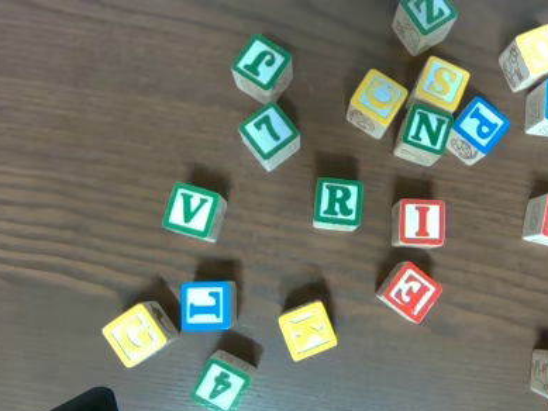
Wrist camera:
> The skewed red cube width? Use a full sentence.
To grasp the skewed red cube, the gripper must open about 1.3 inches.
